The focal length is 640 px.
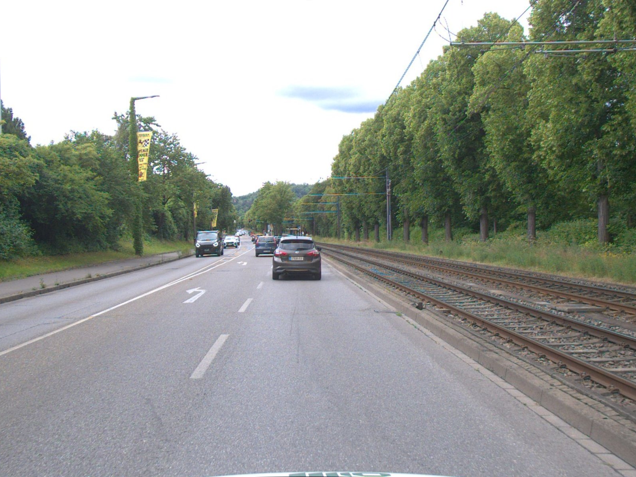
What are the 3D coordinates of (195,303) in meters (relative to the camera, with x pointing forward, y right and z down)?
(14.43, -2.77, 1.41)

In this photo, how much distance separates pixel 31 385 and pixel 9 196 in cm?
2382

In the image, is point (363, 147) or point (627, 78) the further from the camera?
point (363, 147)

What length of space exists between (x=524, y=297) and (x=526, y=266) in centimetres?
1040

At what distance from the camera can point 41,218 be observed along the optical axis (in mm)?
31115

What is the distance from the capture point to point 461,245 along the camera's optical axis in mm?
41360

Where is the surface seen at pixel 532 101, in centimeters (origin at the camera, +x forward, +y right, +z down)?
(3439, 1146, -697)

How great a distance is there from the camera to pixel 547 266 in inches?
976

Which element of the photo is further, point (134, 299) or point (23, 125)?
point (23, 125)

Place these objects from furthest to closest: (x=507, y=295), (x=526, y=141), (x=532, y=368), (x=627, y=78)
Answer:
(x=526, y=141) > (x=627, y=78) > (x=507, y=295) > (x=532, y=368)

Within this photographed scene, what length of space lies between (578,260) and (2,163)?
2178 cm

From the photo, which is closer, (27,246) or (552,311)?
(552,311)

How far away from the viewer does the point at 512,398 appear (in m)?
6.18

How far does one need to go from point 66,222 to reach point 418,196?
3170cm

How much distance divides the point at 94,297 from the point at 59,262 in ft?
48.9

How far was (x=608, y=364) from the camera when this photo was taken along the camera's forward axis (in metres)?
8.64

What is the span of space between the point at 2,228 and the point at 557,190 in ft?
86.6

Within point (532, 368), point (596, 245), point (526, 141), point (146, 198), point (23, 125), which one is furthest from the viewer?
point (23, 125)

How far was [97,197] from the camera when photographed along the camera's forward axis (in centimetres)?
3335

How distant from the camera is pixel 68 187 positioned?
30.9 metres

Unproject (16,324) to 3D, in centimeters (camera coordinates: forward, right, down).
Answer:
(1185, -560, 153)

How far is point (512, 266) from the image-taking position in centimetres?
2779

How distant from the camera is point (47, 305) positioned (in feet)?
51.8
